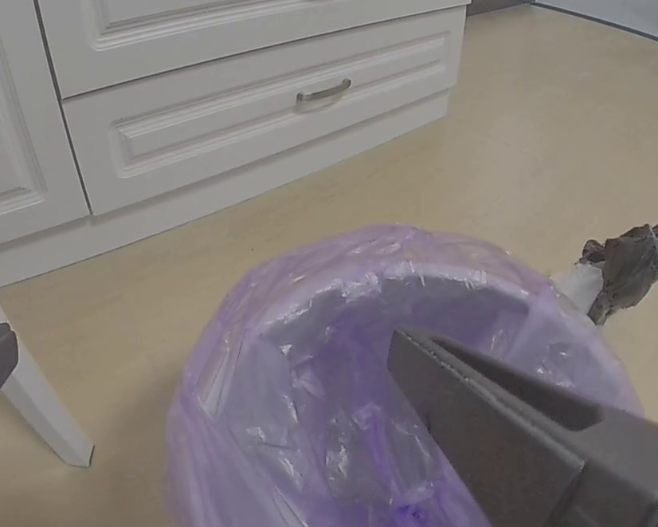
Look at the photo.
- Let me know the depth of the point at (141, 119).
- ~46.6 centimetres
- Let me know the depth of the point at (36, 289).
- ~50.7 centimetres
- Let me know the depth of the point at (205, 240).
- ~62.4 centimetres
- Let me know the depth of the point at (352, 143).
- ~78.5 centimetres
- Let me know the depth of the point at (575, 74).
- ~123.5 centimetres
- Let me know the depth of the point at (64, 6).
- ~30.9 centimetres
